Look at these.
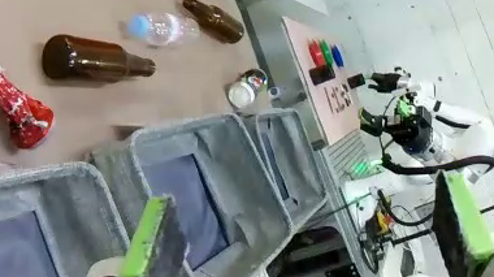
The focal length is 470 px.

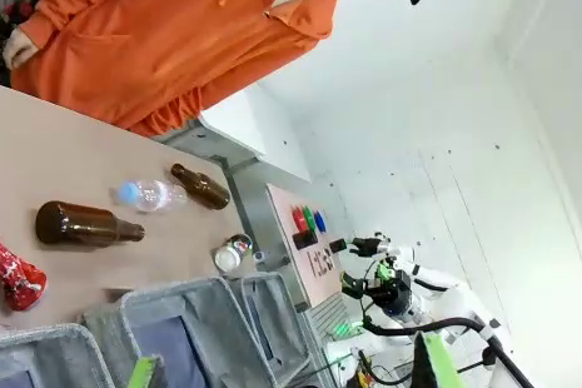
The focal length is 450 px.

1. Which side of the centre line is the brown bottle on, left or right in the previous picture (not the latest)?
left
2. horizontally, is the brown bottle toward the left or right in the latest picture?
left
